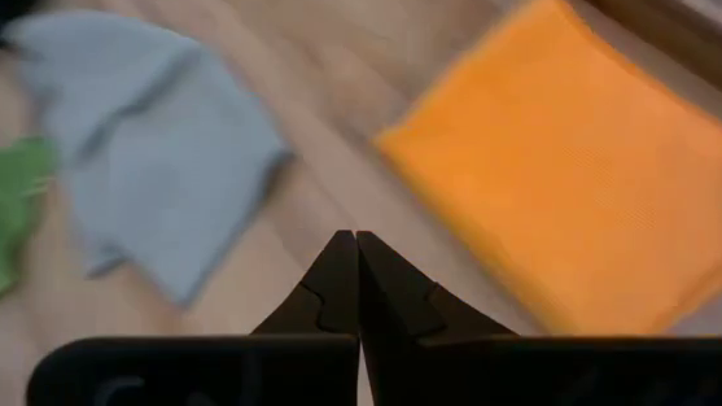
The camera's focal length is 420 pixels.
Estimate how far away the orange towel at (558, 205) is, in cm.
23.9
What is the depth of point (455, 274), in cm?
27.8
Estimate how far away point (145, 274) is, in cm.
36.1
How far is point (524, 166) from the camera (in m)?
0.254
